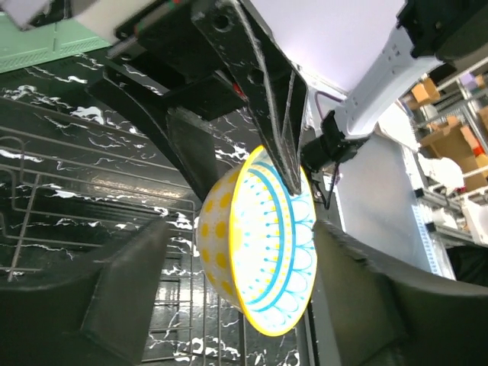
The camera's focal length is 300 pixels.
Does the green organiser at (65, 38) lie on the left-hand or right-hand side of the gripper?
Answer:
left
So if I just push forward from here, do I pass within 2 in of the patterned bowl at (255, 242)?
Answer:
no
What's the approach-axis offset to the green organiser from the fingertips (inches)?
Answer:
about 13.0 in
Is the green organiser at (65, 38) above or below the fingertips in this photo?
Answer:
above
